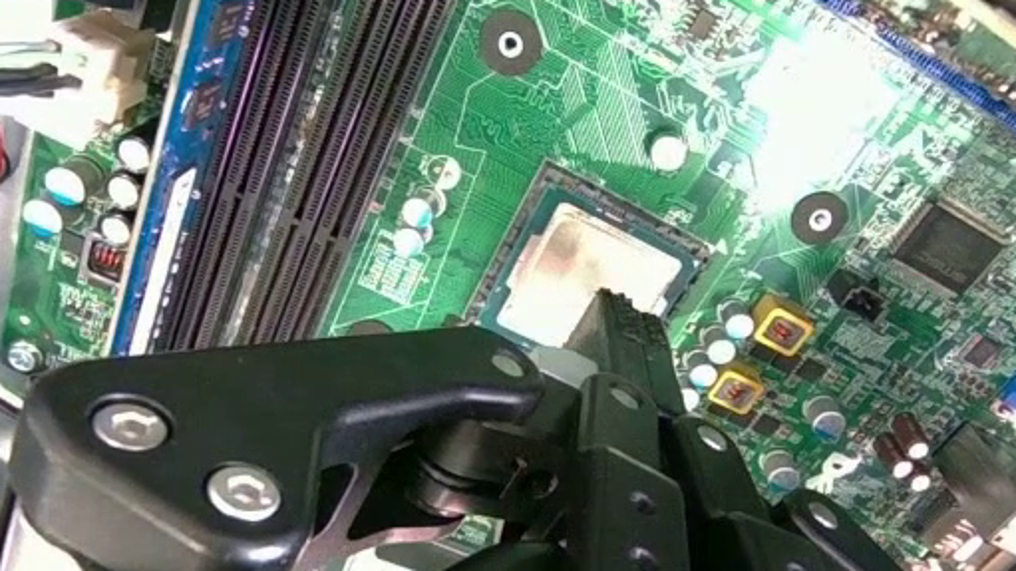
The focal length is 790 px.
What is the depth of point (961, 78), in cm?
14.4
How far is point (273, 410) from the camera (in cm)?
8.2
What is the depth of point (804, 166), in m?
0.166
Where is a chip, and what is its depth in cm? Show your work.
Position in the image: (951, 251)
Edge pixels: (929, 279), (967, 221)
Size in pixels = √((967 − 929)² + (279 − 221)²) = 69 px
True size ≈ 1.4 cm
Depth = focal length × true size ÷ size in pixels = 790 × 1.4 ÷ 69 = 16.0 cm
